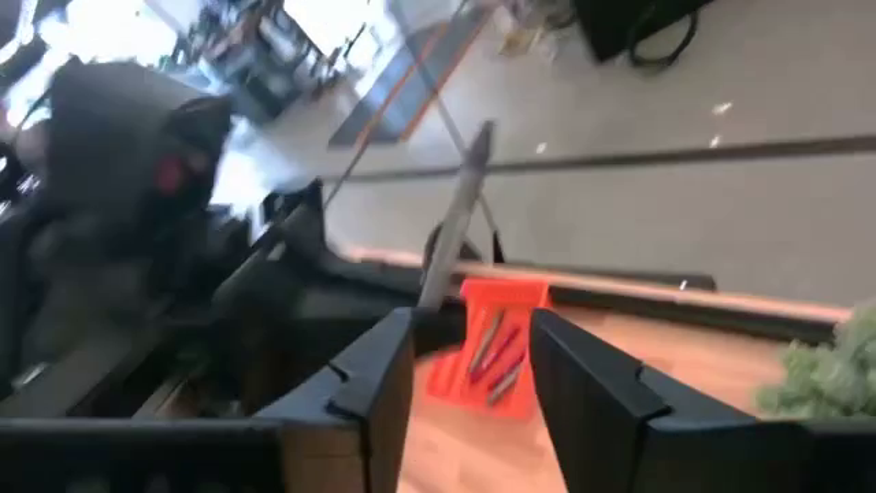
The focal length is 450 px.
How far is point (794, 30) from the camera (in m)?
1.633
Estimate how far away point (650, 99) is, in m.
1.847
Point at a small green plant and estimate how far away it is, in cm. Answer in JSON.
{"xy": [826, 389], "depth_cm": 24.6}
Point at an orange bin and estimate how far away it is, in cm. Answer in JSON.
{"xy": [482, 375], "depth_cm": 52.0}
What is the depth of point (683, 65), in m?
1.852
